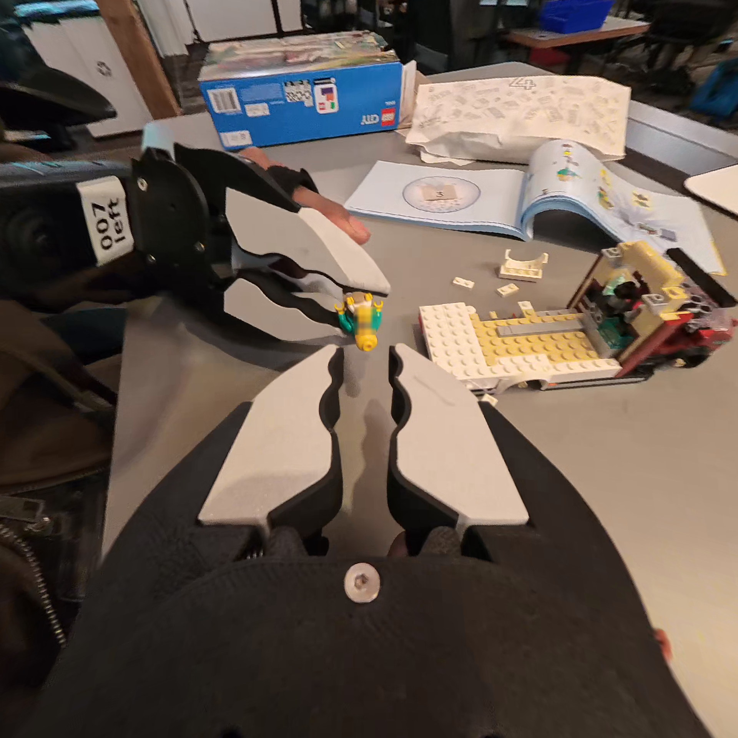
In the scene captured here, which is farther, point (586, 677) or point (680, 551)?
point (680, 551)

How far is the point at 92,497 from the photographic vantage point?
0.180 meters

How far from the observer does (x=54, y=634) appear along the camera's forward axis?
140 mm

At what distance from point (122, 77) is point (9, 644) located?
13.129ft

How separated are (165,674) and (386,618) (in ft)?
0.099

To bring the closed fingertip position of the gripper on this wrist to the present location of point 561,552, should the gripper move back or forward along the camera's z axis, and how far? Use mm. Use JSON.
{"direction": "back", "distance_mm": 87}

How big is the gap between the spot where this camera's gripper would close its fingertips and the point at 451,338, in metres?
0.081

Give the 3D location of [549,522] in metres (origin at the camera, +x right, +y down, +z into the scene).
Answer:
(0.036, 0.031, 0.062)

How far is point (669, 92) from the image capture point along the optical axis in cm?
294.9

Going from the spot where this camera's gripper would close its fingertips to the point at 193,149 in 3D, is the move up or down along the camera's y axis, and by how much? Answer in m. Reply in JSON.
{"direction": "up", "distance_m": 0.096}

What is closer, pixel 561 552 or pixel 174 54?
pixel 561 552

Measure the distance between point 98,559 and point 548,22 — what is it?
2779mm

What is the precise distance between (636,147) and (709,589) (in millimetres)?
512

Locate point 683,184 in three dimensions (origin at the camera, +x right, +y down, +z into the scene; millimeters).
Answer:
(353, -207, 348)

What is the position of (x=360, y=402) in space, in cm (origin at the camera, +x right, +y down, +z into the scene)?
(-0.6, 2.2, 20.5)

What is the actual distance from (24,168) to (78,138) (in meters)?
4.110

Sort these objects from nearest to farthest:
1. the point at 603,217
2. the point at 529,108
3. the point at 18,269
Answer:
the point at 18,269 < the point at 603,217 < the point at 529,108

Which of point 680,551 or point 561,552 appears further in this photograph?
point 680,551

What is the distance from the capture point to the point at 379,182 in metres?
0.372

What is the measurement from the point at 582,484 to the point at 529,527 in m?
0.141

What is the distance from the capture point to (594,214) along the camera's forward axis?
259mm

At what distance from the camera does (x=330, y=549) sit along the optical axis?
0.157 metres

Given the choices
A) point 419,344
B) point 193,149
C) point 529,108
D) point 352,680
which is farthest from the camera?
point 529,108

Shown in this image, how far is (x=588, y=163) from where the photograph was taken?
0.306m

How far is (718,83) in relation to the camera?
253.8cm

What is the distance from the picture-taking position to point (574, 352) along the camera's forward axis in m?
0.197

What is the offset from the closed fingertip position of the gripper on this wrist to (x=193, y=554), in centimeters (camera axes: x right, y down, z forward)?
(-3.2, 4.3, -8.7)
